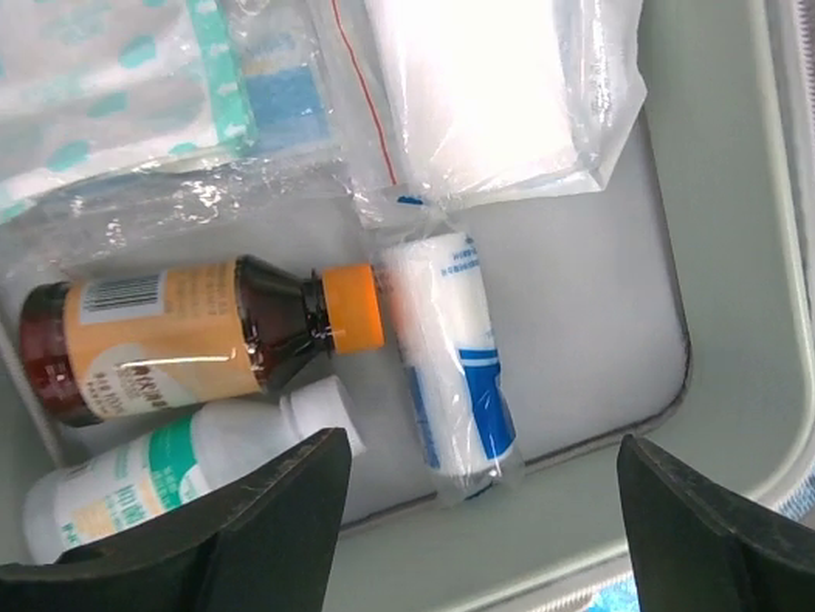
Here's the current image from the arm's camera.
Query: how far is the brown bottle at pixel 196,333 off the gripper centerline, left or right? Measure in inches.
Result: Left by 3.3 in
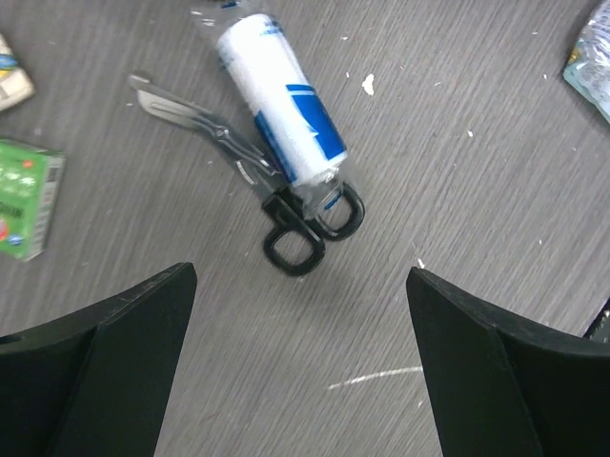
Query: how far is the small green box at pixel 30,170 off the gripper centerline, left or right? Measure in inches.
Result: Left by 5.5 in
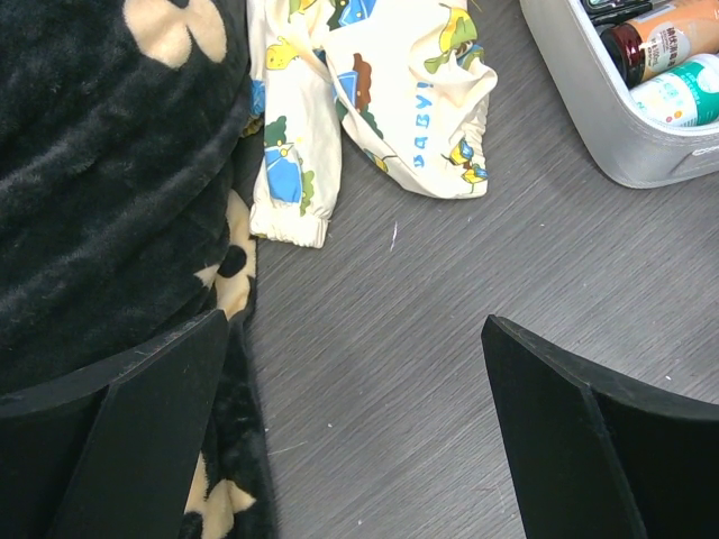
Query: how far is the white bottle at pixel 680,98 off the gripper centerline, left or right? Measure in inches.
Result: Right by 7.9 in
